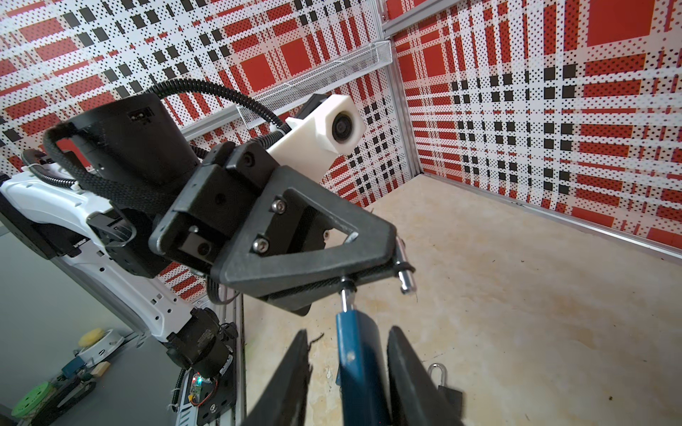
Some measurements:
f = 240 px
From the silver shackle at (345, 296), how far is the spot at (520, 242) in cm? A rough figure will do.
The 3D distance between the silver shackle at (345, 296) and the spot at (520, 242) comes to 55 cm.
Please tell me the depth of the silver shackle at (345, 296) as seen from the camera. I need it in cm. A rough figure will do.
In this image, the depth of the silver shackle at (345, 296) is roughly 10 cm.
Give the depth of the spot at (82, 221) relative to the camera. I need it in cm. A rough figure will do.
The spot at (82, 221) sits 24 cm from the camera.
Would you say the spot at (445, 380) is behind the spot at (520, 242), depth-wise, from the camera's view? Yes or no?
No
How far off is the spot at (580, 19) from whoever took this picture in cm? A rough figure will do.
Looking through the camera, the spot at (580, 19) is about 38 cm away.
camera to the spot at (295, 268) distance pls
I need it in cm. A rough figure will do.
The depth of the spot at (295, 268) is 11 cm.
